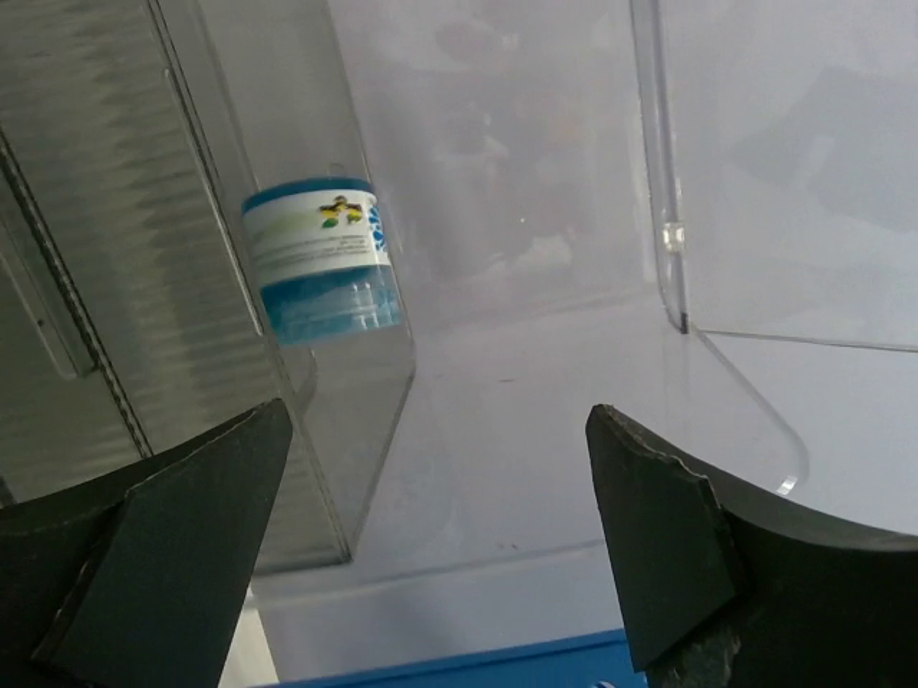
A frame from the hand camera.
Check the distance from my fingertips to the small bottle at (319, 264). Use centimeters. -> 11.8
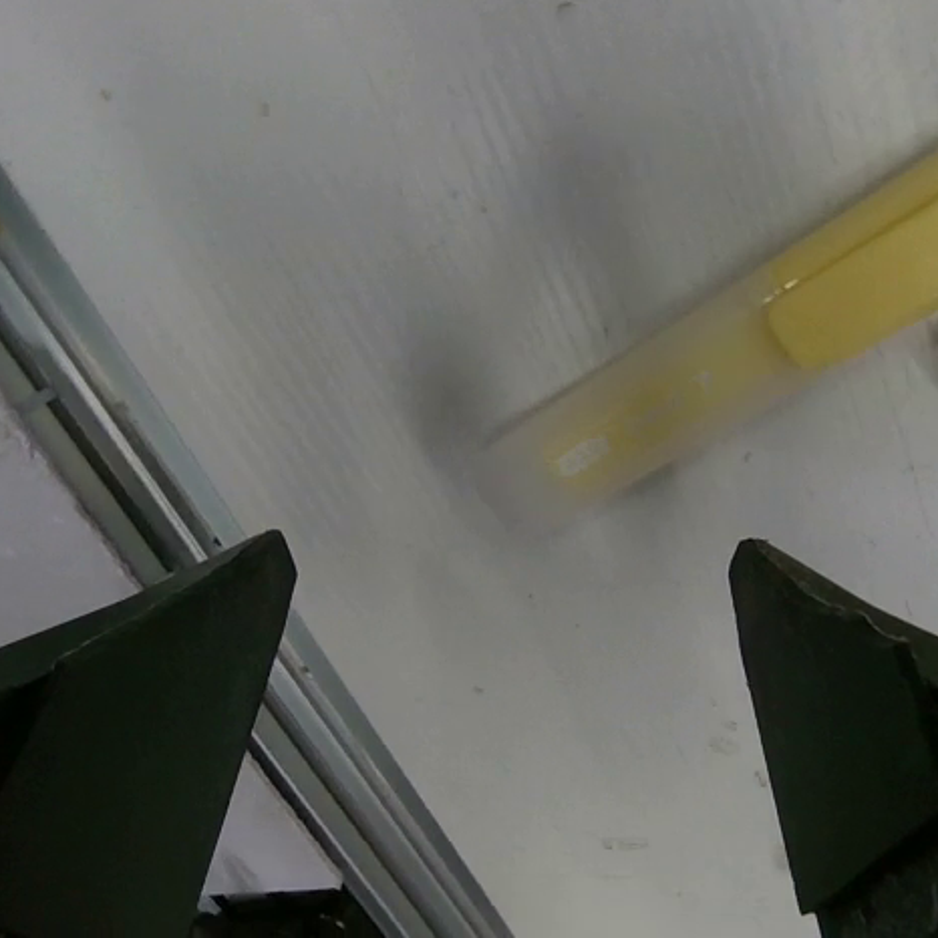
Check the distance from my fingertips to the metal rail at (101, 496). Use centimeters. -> 14.6
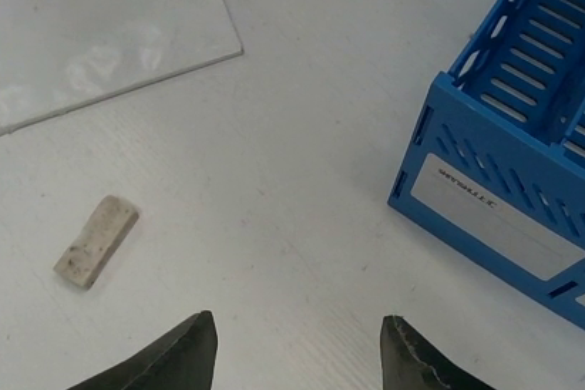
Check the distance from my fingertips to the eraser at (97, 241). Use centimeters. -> 20.9
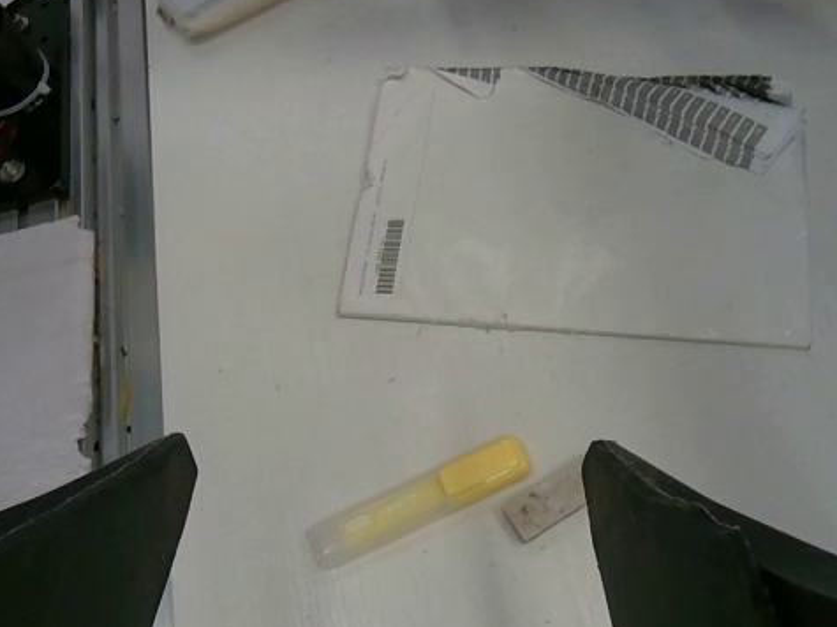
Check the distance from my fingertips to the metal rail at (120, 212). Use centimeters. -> 39.5
